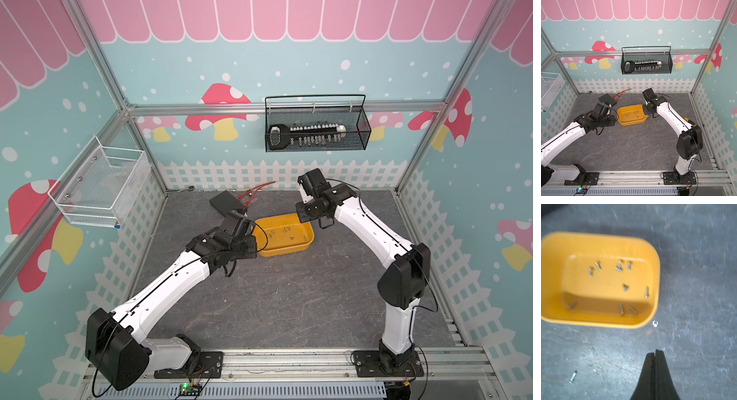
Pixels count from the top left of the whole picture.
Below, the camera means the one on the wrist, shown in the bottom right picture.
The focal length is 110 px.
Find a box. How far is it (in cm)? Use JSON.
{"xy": [547, 275], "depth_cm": 23.2}
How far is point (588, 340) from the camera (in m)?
0.27
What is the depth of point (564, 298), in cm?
26.6
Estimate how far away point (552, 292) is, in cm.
24.1
